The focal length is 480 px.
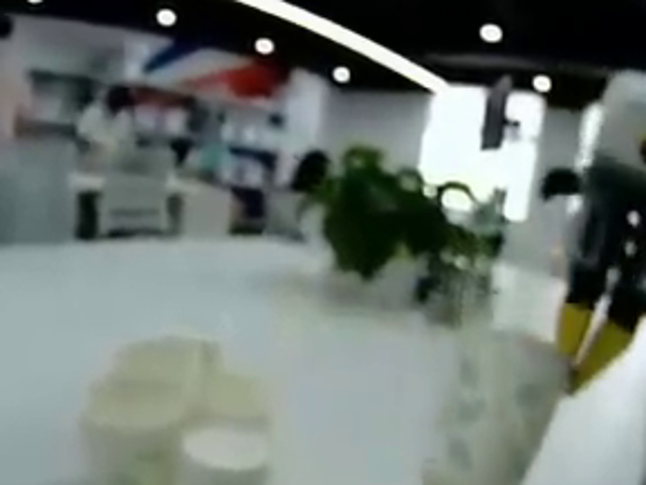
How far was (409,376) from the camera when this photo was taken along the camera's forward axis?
0.615 meters

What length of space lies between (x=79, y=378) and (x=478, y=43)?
5.251 meters

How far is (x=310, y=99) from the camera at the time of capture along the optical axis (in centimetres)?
663.3

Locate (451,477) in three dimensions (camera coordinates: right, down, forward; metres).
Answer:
(0.068, 0.115, 0.214)

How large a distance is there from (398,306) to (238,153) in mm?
5177

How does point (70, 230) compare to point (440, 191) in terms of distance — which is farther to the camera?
point (70, 230)

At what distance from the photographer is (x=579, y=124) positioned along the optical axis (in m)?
4.894

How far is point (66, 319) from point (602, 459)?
0.717 metres

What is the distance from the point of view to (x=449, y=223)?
2.985ft

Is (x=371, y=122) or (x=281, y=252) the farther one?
(x=371, y=122)

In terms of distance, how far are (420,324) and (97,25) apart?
529.7cm

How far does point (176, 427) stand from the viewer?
0.265 metres

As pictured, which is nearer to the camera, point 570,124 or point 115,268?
point 115,268

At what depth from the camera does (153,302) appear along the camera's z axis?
72.9 centimetres

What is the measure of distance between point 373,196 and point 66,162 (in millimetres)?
745

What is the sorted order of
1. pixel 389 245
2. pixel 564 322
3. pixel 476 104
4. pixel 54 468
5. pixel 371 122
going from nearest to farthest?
pixel 564 322 → pixel 54 468 → pixel 389 245 → pixel 476 104 → pixel 371 122

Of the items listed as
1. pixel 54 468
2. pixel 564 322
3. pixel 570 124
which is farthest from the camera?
pixel 570 124

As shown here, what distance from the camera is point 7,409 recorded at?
34.9 cm

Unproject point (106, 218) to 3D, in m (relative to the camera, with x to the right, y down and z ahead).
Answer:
(-1.353, -0.180, 2.807)

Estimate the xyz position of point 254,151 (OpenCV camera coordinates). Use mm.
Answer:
(-848, -1170, 6005)

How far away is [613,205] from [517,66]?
5132 mm

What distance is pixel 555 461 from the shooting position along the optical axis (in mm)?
438

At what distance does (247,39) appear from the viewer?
5.891 m
